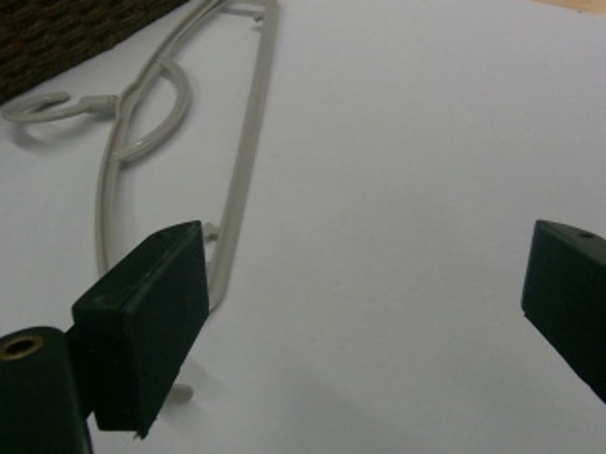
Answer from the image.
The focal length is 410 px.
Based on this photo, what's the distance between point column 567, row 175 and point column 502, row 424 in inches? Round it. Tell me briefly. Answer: About 6 inches.
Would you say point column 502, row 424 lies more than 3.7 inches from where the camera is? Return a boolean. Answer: True
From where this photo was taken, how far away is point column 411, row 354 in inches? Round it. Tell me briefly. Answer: It's 8 inches away.
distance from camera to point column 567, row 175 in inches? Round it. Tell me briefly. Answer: Estimated at 9 inches.
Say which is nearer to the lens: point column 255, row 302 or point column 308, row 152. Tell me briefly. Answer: The nearer one is point column 255, row 302.
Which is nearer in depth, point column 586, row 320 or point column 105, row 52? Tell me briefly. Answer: Point column 586, row 320, it seems.
